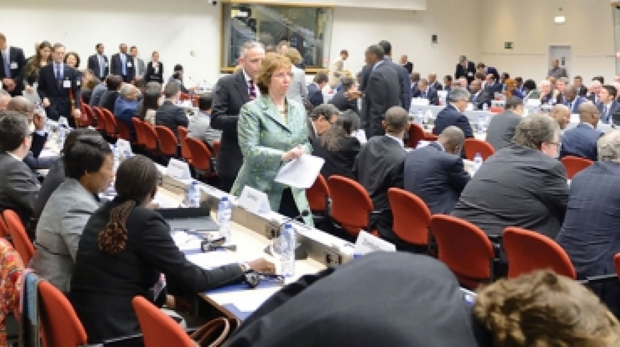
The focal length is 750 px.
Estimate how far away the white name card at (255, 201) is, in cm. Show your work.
Edges: (239, 196), (272, 210)
Actual size ≈ 19.9 cm
Apparent size = √((272 - 239)² + (210 - 196)²) = 36 px
Depth = focal length · actual size / apparent size = 750 · 19.9 / 36 = 414.6 cm
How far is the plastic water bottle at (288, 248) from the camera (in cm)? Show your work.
Edges: (289, 221), (287, 281)
Actual size ≈ 29.3 cm
Apparent size = √((289 - 287)² + (281 - 221)²) = 60 px
Depth = focal length · actual size / apparent size = 750 · 29.3 / 60 = 366.2 cm
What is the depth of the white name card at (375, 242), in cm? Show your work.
Edges: (354, 250), (395, 245)
Actual size ≈ 17.5 cm
Apparent size = √((395 - 354)² + (250 - 245)²) = 41 px
Depth = focal length · actual size / apparent size = 750 · 17.5 / 41 = 320.1 cm
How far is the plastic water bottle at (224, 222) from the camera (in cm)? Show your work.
Edges: (227, 195), (226, 242)
Actual size ≈ 26.4 cm
Apparent size = √((227 - 226)² + (242 - 195)²) = 47 px
Depth = focal length · actual size / apparent size = 750 · 26.4 / 47 = 421.3 cm
